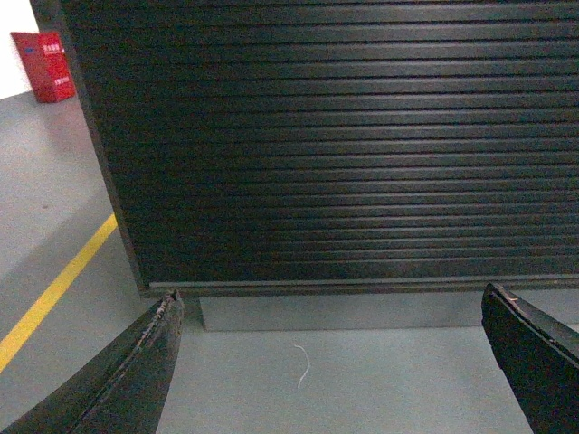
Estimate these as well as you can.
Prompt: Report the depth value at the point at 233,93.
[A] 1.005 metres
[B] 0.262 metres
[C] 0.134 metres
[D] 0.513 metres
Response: [D] 0.513 metres

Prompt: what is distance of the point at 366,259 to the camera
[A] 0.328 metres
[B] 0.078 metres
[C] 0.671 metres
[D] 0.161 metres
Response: [C] 0.671 metres

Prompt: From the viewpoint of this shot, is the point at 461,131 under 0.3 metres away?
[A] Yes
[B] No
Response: [B] No

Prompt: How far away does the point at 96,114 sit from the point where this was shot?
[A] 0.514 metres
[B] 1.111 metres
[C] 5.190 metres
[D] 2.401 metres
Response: [A] 0.514 metres

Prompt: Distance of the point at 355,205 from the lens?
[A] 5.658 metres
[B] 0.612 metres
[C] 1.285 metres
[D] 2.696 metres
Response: [B] 0.612 metres

